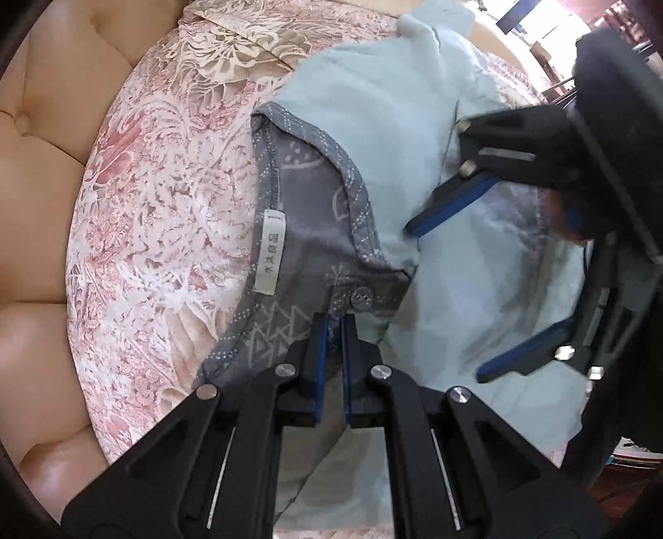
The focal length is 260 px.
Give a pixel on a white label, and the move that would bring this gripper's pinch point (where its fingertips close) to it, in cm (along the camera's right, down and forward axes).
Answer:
(272, 253), offset (-3.3, -4.0, 0.4)

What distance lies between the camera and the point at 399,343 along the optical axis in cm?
13.6

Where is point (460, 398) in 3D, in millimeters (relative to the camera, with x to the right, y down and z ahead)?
(40, 42, 65)

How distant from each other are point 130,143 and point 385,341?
0.250 metres

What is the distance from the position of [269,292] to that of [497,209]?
16.7cm

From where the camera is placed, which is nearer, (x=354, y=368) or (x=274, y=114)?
(x=354, y=368)

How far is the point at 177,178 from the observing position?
14.3cm

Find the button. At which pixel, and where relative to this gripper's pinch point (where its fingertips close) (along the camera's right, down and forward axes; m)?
(361, 297), offset (0.015, -0.016, 0.008)

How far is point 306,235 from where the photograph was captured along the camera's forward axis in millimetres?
136

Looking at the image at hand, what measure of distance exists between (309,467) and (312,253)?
13.4cm

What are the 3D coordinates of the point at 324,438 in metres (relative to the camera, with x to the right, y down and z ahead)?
(-0.006, 0.104, 0.126)

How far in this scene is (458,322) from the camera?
0.138m

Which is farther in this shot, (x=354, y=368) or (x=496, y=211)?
(x=496, y=211)

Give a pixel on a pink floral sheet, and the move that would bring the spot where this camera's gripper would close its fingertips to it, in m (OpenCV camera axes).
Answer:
(165, 207), offset (-0.110, -0.072, 0.008)

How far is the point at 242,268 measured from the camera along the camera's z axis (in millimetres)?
136

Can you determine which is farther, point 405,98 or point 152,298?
point 405,98

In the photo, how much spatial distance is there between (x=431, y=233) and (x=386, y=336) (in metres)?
0.068

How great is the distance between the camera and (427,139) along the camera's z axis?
0.165 meters

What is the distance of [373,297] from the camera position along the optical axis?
0.458 feet

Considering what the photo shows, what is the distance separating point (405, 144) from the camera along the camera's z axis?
159mm
